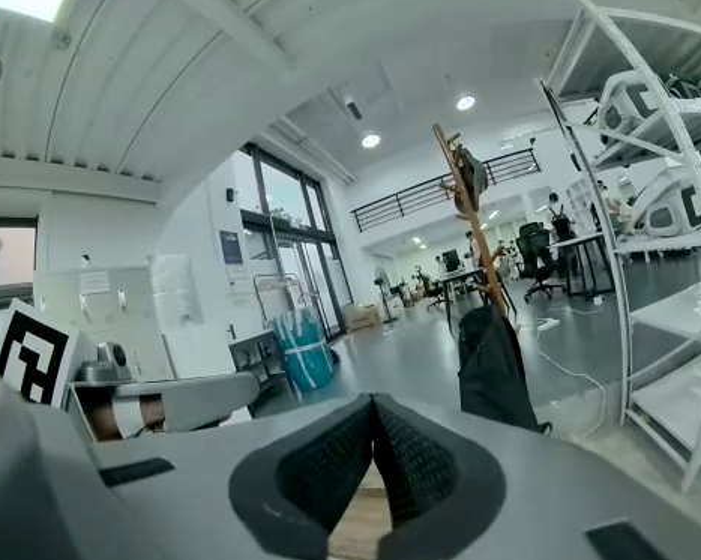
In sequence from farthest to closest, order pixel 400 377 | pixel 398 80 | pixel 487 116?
1. pixel 487 116
2. pixel 398 80
3. pixel 400 377

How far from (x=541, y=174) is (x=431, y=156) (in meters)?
3.165

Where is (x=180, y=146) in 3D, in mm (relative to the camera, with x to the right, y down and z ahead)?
(-1376, -1057, 1459)

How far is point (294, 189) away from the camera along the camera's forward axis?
539.6 centimetres

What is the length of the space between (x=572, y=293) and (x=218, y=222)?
4.807 metres

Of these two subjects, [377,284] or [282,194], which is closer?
[282,194]

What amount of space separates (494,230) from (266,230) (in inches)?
221.47

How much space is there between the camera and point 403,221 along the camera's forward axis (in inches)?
243.32

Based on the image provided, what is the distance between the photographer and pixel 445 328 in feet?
10.917

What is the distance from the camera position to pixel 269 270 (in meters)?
3.830

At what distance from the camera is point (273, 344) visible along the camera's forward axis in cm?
292.4

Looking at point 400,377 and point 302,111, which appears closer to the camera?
point 400,377

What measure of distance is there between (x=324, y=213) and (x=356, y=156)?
82.56 inches

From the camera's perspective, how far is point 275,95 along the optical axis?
4.387 ft

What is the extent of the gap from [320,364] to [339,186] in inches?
222.69

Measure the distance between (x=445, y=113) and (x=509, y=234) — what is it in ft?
12.577

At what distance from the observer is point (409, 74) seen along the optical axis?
12.533ft

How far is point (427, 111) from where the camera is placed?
5.023 meters

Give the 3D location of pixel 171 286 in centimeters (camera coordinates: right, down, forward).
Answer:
(-171.4, 5.2, 190.2)

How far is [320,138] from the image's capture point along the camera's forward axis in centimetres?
536.6

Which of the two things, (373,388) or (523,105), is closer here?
(373,388)

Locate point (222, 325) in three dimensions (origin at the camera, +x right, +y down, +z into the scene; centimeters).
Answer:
(-148.5, 51.3, 245.3)

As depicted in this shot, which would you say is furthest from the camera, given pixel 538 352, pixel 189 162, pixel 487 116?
pixel 487 116
